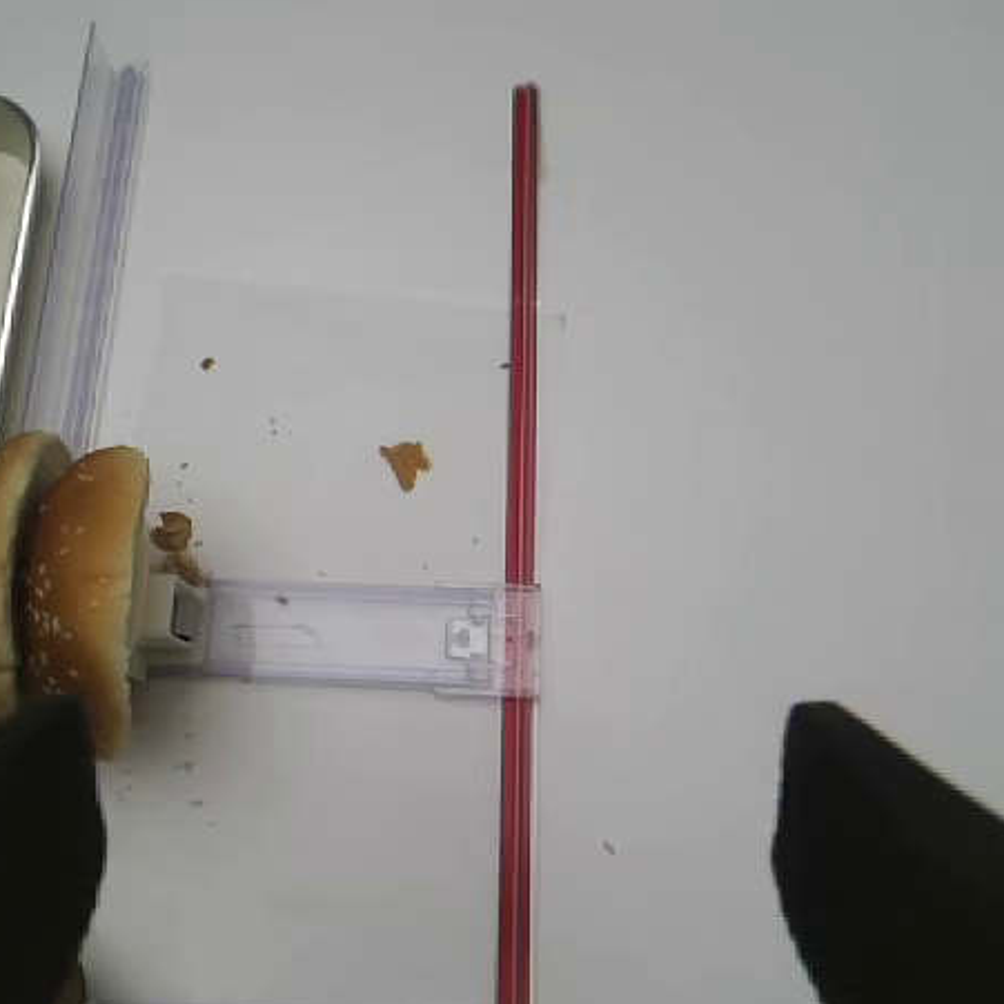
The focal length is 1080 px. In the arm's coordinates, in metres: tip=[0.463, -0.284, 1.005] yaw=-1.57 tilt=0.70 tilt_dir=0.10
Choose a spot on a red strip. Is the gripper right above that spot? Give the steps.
Red strip: at (515, 860)
Going straight down, the gripper lands at: (495, 823)
Gap right in the image ≈ 0.006 m
Gap up in the image ≈ -0.011 m
Image right, in the arm's axes = (cos(yaw), sin(yaw)) = (cos(-1.57), sin(-1.57)) = (0.001, -1.000)
Image up, in the arm's axes = (-sin(yaw), cos(yaw)) = (1.000, 0.001)
Move = gap right · image right + gap up · image up = 0.006 · (0.001, -1.000) + (-0.011) · (1.000, 0.001) = (-0.011, -0.006) m
Target = tip + move = (0.463, -0.284) + (-0.011, -0.006) = (0.452, -0.290) m
Distance to move = √((-0.011)² + (-0.006)²) = 0.013 m
Lined up (within 0.02 m)? 0.013 < 0.02, so yes
